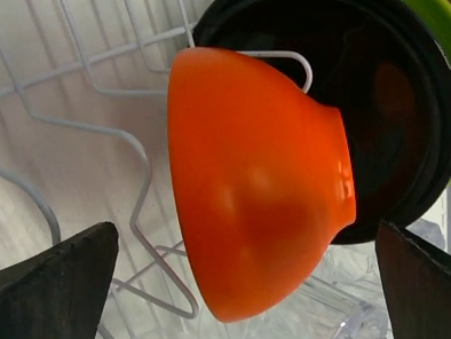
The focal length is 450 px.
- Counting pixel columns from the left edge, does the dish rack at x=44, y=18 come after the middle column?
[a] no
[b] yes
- [a]
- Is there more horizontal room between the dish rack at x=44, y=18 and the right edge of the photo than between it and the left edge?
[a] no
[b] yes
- [b]
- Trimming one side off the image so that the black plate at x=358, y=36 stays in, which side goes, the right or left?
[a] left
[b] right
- [a]
